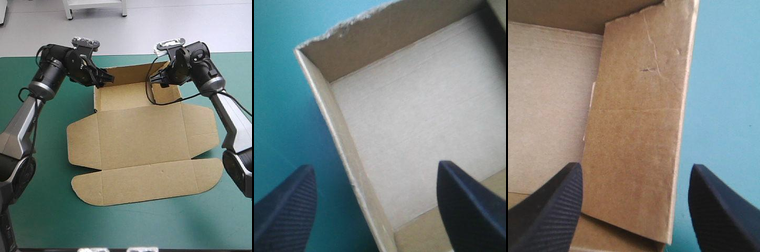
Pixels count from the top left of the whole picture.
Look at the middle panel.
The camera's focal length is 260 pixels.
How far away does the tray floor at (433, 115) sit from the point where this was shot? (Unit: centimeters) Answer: 31 cm
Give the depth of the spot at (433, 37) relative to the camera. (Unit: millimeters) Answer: 320 mm
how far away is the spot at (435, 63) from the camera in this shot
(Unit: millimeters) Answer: 315 mm
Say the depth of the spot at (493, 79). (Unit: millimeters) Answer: 314 mm
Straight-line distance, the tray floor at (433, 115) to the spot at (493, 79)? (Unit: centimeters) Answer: 9 cm
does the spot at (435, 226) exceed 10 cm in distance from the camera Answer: yes
